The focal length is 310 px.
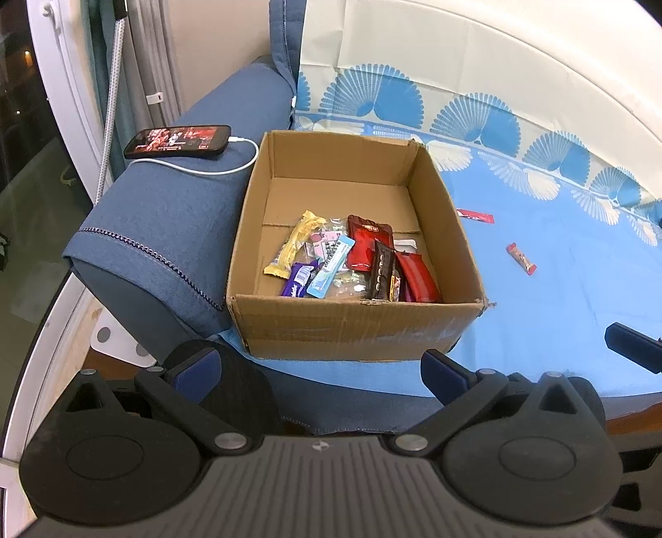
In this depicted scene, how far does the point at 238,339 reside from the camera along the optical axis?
15.06 inches

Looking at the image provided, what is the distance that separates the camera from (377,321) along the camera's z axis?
0.316m

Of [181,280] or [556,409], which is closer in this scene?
[556,409]

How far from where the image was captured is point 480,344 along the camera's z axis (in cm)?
40.6

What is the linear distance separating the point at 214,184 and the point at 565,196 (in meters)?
0.885

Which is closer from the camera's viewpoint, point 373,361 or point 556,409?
point 556,409

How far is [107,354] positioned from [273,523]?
3.327 feet

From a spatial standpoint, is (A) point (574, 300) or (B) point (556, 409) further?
(A) point (574, 300)

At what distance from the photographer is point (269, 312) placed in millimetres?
302

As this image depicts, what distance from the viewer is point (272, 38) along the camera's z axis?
1.898 feet

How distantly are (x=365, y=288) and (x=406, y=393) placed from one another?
152 mm

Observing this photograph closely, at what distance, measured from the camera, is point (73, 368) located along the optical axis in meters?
0.732

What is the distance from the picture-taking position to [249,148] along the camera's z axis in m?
0.431

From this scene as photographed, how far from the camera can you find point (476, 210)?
0.586 metres

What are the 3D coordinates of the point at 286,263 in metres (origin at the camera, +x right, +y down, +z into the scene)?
(-0.050, -0.018, 0.413)

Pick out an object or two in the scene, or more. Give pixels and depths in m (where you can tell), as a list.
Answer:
- blue armrest (166, 232): 0.311 m
- small red candy bar (521, 259): 0.504 m
- phone (178, 142): 0.375 m
- open cardboard box (352, 327): 0.324 m
- white charging cable (223, 172)
- thin red stick pack (475, 216): 0.575 m

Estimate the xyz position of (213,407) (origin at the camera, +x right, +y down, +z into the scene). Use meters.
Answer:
(-0.112, 0.134, 0.281)

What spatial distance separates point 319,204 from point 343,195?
0.170 feet
